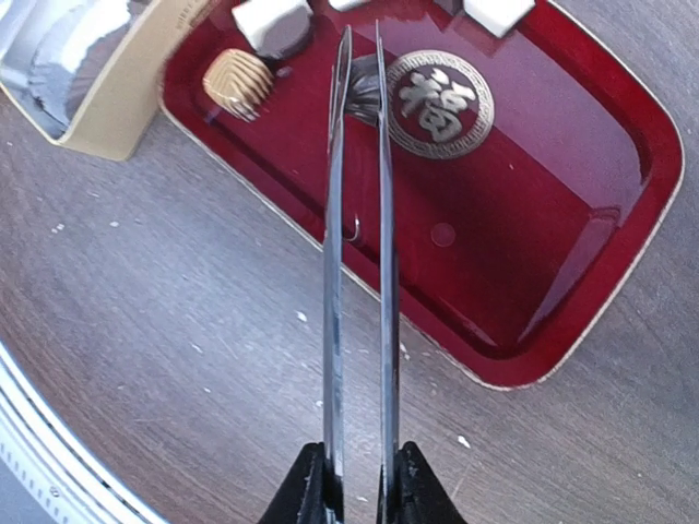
The range from the camera to the point at (x=604, y=233) is 15.6 cm.
Measured in 3D, the distance from the point at (x=636, y=366) to the point at (x=582, y=489) is 8.2 cm.
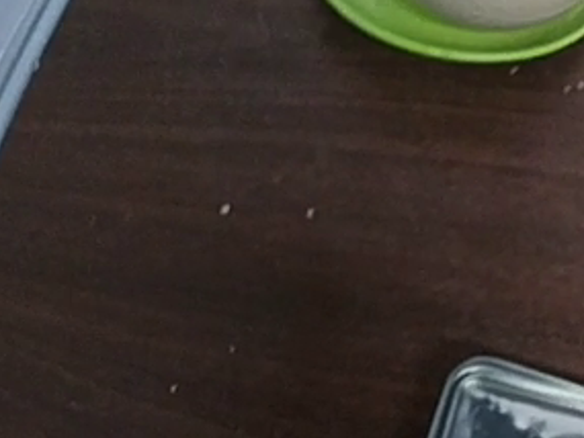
The range from the camera to the point at (x=521, y=54) is 28.0 cm.
Measured in 3D, the distance from the point at (x=521, y=54) to the point at (x=44, y=303) is 22.4 cm.
